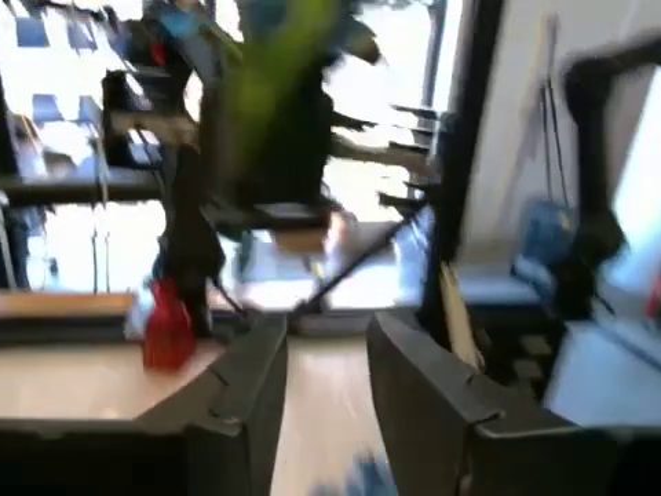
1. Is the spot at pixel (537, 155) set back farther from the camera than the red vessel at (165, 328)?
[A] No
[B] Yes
[B] Yes
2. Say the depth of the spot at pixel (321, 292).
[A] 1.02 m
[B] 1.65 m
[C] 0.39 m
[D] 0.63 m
[D] 0.63 m
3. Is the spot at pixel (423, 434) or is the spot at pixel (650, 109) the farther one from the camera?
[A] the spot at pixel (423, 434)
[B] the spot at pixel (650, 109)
[B] the spot at pixel (650, 109)
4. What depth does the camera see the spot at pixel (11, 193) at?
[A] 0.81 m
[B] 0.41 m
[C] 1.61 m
[A] 0.81 m
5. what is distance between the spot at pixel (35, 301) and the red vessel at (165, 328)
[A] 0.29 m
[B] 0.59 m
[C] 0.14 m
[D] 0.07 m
[A] 0.29 m
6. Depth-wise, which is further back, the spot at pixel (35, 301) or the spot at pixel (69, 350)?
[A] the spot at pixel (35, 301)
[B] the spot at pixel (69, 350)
[A] the spot at pixel (35, 301)
